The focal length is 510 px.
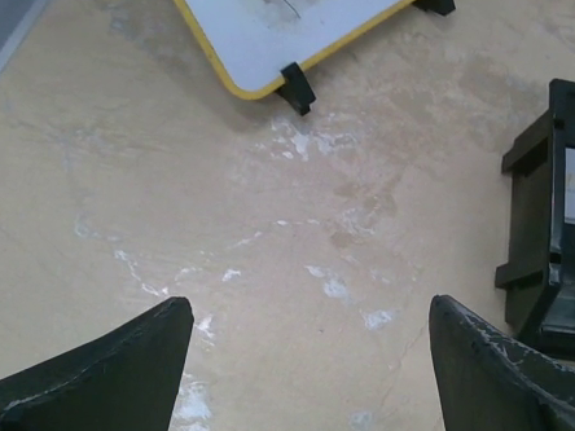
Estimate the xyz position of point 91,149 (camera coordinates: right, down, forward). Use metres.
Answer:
(-0.141, -0.048, 0.378)

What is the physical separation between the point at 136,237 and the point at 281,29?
178mm

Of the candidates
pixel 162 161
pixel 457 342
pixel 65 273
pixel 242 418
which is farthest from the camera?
pixel 162 161

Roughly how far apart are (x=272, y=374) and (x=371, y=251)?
11.0 cm

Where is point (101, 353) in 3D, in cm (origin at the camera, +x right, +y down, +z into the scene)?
(-3.5, 2.6, 9.9)

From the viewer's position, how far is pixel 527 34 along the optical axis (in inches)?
16.47

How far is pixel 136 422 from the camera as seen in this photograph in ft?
0.351

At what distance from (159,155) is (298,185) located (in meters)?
0.103

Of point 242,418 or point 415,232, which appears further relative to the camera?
point 415,232

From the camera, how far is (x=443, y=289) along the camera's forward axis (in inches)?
14.01

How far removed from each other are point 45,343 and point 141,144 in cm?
15.0

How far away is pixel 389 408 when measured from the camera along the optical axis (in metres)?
0.333

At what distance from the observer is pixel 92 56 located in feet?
1.310

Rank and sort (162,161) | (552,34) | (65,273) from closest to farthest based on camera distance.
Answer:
1. (65,273)
2. (162,161)
3. (552,34)

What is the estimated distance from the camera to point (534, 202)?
0.328 meters

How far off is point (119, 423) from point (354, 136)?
0.316 m

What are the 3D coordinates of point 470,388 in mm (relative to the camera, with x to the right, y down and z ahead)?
(38, 36, 101)

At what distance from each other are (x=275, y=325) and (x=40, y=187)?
191 mm

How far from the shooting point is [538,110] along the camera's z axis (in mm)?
398

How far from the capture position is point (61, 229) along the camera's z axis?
1.186 ft

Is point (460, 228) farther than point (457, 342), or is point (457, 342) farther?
point (460, 228)

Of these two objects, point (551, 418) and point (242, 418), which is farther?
point (242, 418)

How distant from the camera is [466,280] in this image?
0.358 metres
